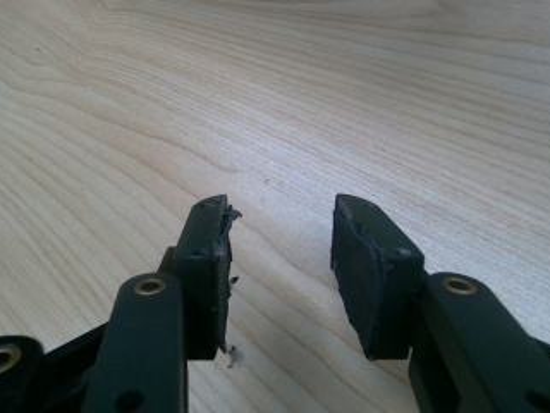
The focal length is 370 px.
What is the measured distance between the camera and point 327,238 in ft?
0.41

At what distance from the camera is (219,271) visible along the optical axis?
74mm

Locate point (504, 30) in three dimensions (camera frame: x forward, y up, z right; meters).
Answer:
(0.134, 0.061, 0.079)

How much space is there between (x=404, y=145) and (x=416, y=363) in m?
0.08

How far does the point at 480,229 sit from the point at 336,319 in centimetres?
5.0

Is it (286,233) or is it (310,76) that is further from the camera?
(310,76)

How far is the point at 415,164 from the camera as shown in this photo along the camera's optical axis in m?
0.13

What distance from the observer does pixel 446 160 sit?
12.4cm

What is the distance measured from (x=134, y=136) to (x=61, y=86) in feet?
0.23

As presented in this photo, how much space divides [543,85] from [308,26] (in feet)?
0.29

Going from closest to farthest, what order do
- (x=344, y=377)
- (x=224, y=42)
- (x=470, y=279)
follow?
(x=470, y=279)
(x=344, y=377)
(x=224, y=42)

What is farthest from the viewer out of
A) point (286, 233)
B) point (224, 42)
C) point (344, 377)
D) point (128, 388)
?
point (224, 42)

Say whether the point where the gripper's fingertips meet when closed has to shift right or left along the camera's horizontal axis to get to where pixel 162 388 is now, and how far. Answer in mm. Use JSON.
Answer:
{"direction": "left", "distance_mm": 17}

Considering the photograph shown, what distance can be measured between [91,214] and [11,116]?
0.330 ft

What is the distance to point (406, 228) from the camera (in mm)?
120

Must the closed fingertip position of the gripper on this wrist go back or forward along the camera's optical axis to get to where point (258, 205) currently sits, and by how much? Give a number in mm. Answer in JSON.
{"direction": "forward", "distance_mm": 25}

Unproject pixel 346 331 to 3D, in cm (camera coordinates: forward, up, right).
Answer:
(11.5, -3.8, 2.1)

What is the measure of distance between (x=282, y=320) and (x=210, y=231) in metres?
0.05

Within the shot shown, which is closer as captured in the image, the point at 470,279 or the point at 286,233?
the point at 470,279

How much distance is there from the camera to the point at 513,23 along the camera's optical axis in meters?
0.13

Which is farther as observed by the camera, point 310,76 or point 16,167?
point 16,167

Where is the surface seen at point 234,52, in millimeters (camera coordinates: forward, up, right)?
(169, 70, -19)

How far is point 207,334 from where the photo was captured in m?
0.08

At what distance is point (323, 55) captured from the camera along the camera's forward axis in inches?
6.04

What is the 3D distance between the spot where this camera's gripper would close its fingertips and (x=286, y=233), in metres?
0.02

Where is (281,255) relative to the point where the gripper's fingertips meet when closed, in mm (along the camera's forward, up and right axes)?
(16, -8, 0)

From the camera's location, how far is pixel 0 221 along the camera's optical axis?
0.18 meters
